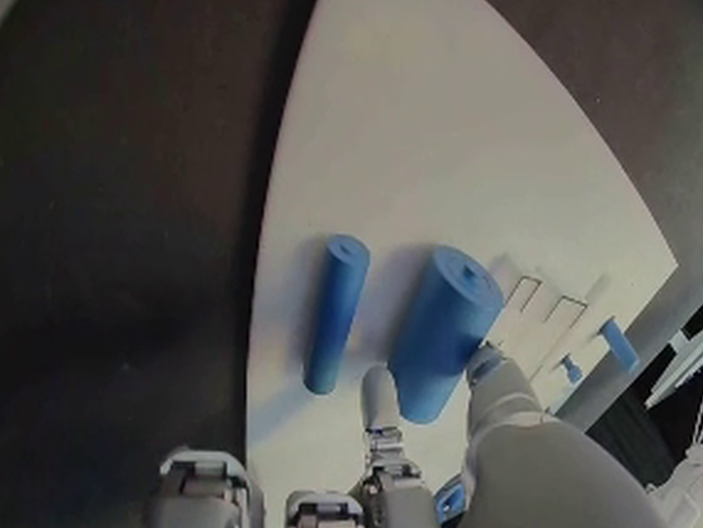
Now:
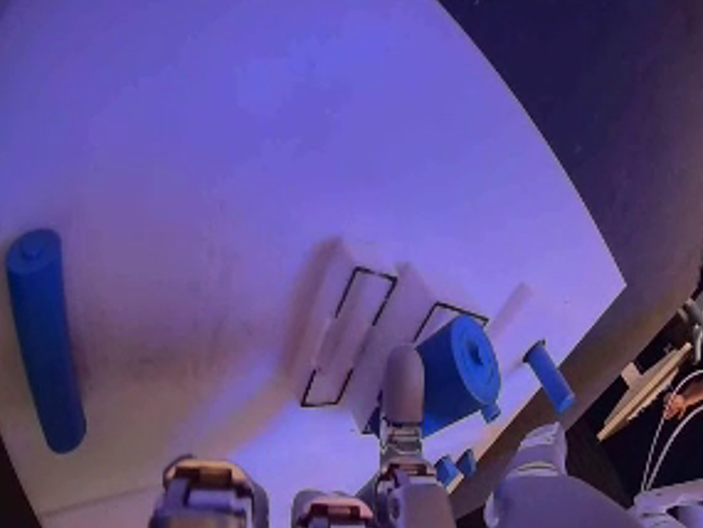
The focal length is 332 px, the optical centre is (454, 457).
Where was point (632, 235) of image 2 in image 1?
[683, 225]
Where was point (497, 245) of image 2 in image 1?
[591, 249]
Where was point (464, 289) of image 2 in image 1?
[562, 279]
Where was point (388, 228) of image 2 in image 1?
[533, 244]
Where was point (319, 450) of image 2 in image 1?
[454, 402]
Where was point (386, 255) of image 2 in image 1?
[529, 261]
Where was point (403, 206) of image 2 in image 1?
[543, 229]
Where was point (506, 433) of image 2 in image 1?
[578, 391]
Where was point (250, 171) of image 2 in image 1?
[470, 210]
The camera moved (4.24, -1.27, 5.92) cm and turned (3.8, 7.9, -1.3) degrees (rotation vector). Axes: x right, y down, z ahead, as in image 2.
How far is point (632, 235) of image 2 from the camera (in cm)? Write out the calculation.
Match in image 1: (683, 225)
Lens distortion: too large to triangulate
Estimated depth ≈ 21.3 cm
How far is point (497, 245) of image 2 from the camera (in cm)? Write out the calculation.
Match in image 1: (591, 249)
Lens distortion: too large to triangulate
Estimated depth ≈ 13.9 cm
